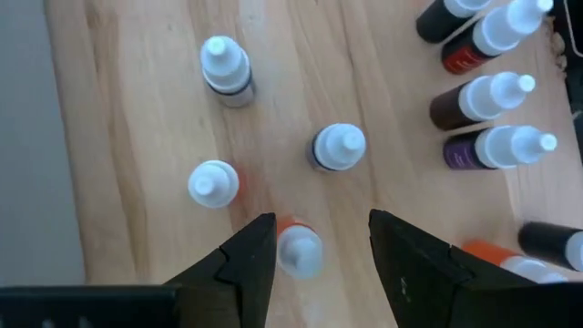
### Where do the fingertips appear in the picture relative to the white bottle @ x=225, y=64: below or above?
Below

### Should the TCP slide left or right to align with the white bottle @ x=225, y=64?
Left

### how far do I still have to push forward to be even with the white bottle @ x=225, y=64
Roughly 6 millimetres

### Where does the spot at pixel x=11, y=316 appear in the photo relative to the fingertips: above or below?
Below

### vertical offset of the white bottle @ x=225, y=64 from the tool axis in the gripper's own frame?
Up: 54 millimetres

